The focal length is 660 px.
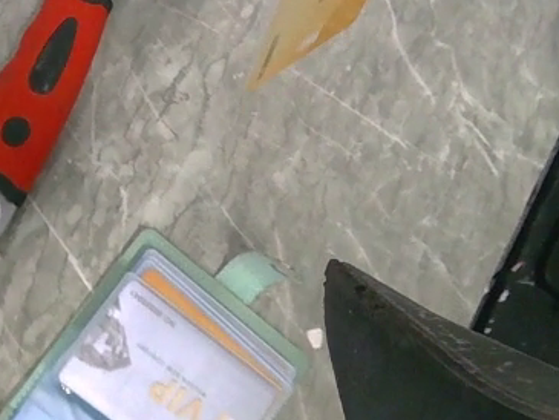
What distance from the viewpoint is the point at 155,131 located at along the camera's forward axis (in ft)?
1.050

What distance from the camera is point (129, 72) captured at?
0.319 m

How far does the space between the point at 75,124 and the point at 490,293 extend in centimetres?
24.7

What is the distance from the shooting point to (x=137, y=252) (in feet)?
0.997

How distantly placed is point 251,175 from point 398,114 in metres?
0.096

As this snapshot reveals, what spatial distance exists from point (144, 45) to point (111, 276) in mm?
117

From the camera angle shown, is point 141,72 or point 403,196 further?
point 403,196

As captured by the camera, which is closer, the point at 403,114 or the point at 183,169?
the point at 183,169

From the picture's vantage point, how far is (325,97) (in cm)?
36.3

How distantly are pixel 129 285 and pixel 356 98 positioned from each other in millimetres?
164

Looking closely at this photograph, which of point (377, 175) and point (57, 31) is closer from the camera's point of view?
point (57, 31)

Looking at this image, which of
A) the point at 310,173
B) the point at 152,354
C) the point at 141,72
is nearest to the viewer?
the point at 152,354

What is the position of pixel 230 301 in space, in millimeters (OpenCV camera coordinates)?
(-24, 43, 316)

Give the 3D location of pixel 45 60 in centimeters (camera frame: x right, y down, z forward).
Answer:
(-10.6, -6.8, 28.6)

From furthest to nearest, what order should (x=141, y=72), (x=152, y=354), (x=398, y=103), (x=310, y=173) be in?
(x=398, y=103), (x=310, y=173), (x=141, y=72), (x=152, y=354)

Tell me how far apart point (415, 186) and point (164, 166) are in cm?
14.1

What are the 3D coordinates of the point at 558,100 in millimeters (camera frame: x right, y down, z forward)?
(163, -66, 429)

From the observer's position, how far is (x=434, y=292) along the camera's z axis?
0.372 m

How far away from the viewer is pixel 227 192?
33.1 cm

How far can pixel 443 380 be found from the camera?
9.3 centimetres

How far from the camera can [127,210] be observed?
0.308m

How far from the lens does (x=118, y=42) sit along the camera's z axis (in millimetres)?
319

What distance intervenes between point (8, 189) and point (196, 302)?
3.89 inches
